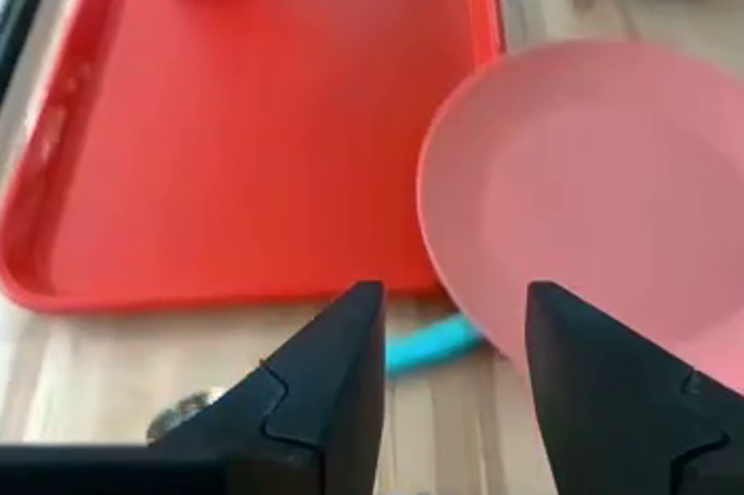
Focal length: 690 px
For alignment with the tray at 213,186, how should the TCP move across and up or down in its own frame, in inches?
Move 5.6 inches left and 3.8 inches down.

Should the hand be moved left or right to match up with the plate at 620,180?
Looks like right.

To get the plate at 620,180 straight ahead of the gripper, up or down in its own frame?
Go down.

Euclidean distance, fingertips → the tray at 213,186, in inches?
That's about 15.4 inches.

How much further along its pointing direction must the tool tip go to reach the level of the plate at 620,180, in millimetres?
320 millimetres ahead.

